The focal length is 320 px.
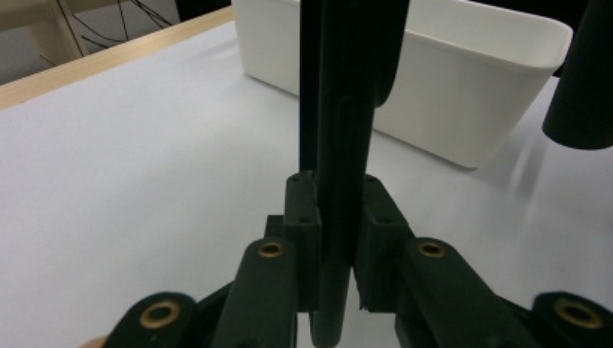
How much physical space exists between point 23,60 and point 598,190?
7.669 ft

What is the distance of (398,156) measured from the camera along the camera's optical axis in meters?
0.28

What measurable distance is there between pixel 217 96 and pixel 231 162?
103mm

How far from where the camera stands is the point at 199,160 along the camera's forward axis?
26.5 centimetres

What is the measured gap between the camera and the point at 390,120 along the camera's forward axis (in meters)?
0.28

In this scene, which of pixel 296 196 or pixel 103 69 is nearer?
pixel 296 196

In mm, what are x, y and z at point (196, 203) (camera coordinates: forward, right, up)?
(233, -80, -22)

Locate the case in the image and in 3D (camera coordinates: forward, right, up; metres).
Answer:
(345,132), at (0.073, 0.009, 0.009)

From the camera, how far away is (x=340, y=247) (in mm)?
88

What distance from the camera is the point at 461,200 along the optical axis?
248 mm

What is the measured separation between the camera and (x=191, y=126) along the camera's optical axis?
0.30m

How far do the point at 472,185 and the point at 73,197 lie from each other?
0.992 ft

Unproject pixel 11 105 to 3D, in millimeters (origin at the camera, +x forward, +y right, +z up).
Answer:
(335, -309, 72)

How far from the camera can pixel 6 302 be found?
176mm

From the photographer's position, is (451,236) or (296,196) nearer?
(296,196)

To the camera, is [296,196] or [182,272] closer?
[296,196]

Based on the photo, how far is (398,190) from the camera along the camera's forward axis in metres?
0.25

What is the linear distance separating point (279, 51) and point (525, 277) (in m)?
0.27
